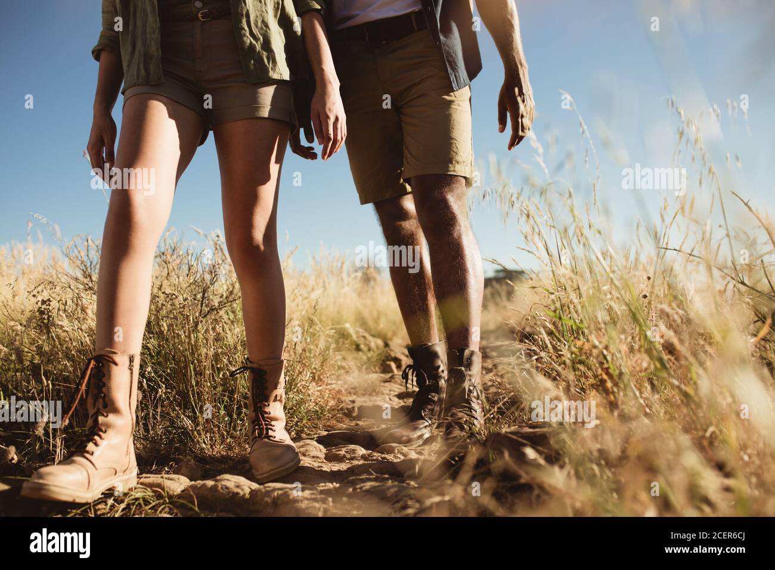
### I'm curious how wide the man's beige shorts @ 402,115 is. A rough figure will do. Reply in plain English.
Somewhere near 0.4 m.

